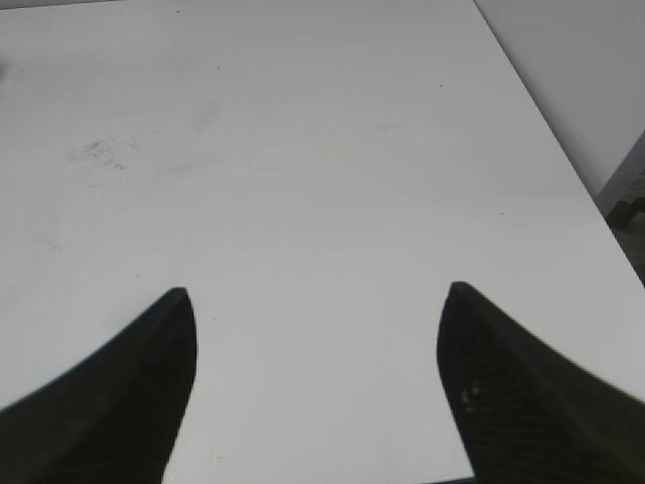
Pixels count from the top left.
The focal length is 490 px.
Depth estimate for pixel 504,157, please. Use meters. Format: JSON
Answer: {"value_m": 0.459}
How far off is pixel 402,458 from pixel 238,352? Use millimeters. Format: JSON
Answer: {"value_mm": 127}
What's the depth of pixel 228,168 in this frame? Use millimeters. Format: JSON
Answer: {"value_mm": 448}
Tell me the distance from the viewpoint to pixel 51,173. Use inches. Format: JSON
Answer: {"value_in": 17.4}
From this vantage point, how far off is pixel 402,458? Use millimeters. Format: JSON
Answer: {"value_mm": 307}
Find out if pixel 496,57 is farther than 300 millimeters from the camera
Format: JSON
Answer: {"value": true}
